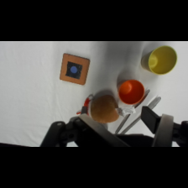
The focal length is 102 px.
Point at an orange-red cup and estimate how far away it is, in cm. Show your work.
Position in the image: (131, 90)
Edge pixels: (118, 92), (143, 92)
Apparent size = 143 − 118 = 25 px
True size ≈ 9.1 cm
Depth = focal length × true size ÷ apparent size = 102 × 9.1 ÷ 25 = 37.1 cm
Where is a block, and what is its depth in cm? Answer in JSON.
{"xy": [75, 69], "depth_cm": 34.1}
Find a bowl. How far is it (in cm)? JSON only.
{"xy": [104, 108], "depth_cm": 34.7}
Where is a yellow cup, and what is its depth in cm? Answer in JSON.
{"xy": [159, 60], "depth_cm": 35.3}
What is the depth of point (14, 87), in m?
0.398
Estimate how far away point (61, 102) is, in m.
0.410
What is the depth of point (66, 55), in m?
0.329
